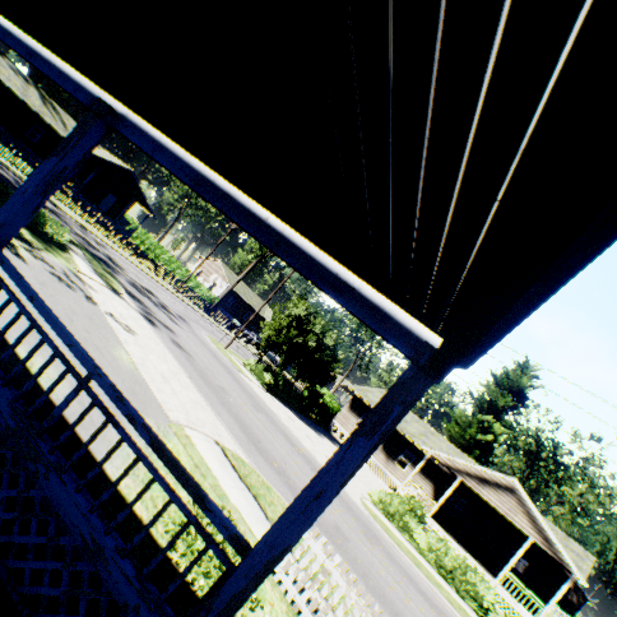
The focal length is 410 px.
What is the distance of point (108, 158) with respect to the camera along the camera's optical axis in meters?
43.0

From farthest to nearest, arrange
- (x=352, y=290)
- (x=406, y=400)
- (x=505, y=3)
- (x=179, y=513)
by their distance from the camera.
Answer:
(x=179, y=513), (x=352, y=290), (x=406, y=400), (x=505, y=3)

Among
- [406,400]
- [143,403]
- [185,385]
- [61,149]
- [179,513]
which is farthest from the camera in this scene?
[185,385]

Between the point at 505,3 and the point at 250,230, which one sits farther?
the point at 250,230

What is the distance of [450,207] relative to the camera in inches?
72.5

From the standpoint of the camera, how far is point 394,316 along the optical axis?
12.3 feet

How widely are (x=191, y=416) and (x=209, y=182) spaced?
889 cm

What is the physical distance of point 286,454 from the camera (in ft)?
56.0

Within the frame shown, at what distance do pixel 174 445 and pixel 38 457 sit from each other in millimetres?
5619

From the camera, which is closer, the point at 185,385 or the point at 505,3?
the point at 505,3

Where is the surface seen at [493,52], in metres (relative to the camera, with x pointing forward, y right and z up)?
(1.11, 0.48, 0.66)

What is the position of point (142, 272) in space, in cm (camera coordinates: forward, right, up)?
(3424, -1433, 310)

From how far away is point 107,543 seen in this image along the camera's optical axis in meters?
3.56

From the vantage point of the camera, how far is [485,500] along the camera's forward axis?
2915cm

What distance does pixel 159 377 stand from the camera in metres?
12.7

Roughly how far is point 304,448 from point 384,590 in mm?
9822

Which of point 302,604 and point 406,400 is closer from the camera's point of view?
point 406,400

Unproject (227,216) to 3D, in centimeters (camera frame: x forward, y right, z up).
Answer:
(444, -89, 101)

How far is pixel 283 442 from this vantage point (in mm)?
18635

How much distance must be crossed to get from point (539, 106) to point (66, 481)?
181 inches

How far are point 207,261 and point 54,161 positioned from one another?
64702mm

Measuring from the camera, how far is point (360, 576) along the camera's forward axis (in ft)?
37.2

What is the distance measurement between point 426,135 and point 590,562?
130 feet
